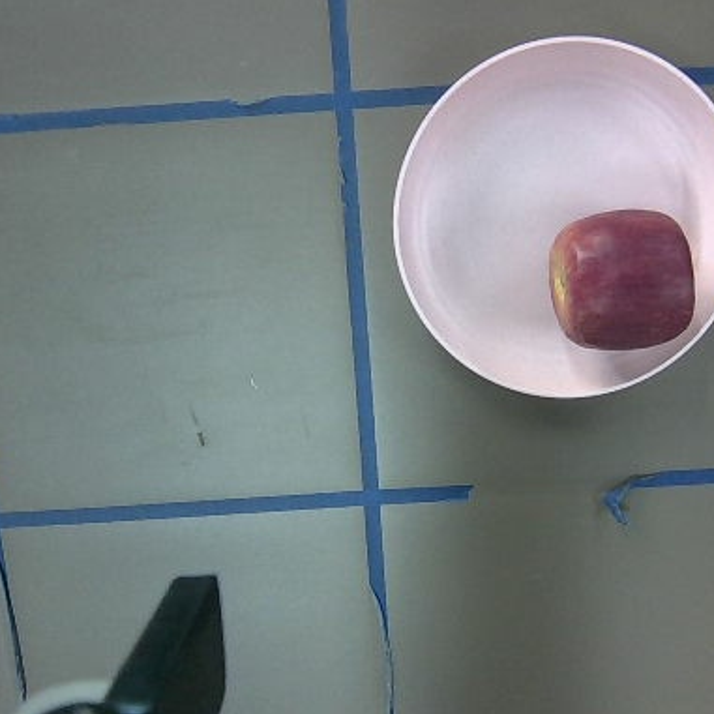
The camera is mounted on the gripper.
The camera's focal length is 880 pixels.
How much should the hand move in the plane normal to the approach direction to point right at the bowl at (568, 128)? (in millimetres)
64 mm right; 110 mm up
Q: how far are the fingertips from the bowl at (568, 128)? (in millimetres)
389 mm
